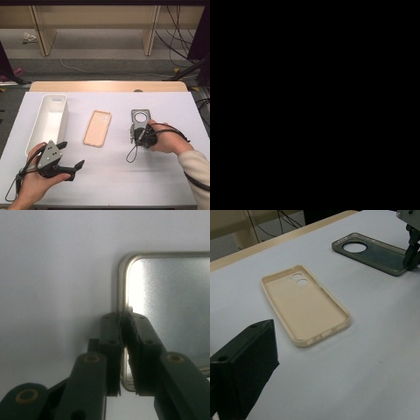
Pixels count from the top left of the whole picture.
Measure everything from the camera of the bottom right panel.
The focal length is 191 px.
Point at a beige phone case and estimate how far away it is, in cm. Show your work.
Pixel: (304, 304)
Edge pixels: (279, 317), (325, 290)
Span in pixels = sqrt((325 - 279)**2 + (317 - 290)**2) = 53 px
Physical span ~ 8.3 cm
Distance from the camera = focal length * physical span / span in pixels = 191 * 8.3 / 53 = 29.9 cm
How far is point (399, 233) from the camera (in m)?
0.452
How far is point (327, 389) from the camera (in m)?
0.189
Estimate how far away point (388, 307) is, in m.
0.272
